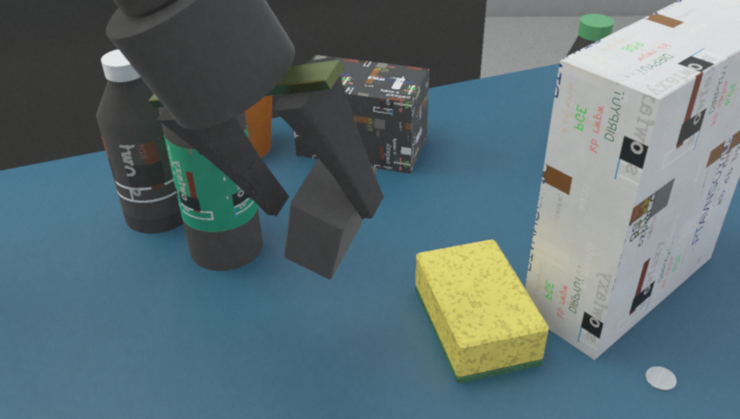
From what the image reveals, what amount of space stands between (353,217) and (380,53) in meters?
0.694

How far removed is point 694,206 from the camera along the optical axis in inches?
19.60

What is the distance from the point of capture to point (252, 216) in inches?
22.56

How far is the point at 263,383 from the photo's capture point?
1.617 feet

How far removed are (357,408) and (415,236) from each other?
0.182m

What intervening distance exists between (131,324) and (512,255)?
0.986 feet

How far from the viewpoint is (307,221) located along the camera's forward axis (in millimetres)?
412

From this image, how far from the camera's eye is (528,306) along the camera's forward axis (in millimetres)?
493

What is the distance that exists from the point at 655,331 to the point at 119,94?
43.3 cm

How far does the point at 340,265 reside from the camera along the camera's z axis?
0.586 m

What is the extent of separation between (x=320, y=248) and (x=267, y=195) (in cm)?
5.0

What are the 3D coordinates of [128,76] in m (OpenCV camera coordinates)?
(-0.182, -0.100, 0.551)

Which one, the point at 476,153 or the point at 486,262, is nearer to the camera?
the point at 486,262

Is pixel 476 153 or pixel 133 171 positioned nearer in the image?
pixel 133 171

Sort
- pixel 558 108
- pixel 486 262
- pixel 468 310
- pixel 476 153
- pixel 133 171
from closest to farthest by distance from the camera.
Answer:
1. pixel 558 108
2. pixel 468 310
3. pixel 486 262
4. pixel 133 171
5. pixel 476 153

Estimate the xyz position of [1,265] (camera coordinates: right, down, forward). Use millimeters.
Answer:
(-299, 46, 593)

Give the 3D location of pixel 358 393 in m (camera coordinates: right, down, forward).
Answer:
(-0.008, 0.122, 0.485)

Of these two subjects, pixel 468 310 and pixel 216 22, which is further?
pixel 468 310

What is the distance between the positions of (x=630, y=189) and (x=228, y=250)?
1.000 ft

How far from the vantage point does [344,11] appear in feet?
3.339

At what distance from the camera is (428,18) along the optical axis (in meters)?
1.070

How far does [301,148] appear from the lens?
2.321 feet

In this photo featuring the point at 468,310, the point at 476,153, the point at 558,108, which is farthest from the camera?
the point at 476,153
